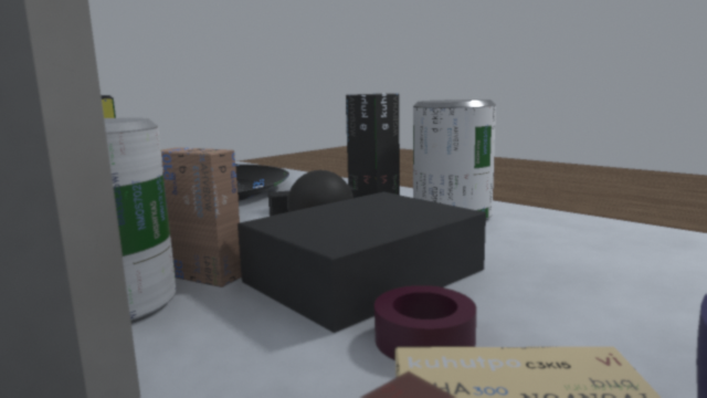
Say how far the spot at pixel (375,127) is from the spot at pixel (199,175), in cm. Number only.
20.6
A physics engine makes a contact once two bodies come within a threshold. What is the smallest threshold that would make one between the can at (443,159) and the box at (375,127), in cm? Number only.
2.1
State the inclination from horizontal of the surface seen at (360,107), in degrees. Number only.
90
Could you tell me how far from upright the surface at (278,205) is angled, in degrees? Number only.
0
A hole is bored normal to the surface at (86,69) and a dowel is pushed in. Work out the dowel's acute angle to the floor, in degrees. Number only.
0
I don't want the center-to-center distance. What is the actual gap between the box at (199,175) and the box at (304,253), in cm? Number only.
0.6
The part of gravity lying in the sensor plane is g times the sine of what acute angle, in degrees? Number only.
77
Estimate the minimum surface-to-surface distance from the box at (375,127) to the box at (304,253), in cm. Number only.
7.9
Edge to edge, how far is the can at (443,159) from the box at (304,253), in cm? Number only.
6.1
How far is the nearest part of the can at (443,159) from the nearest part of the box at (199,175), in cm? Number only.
18.6
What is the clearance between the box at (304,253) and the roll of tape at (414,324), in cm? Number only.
1.1
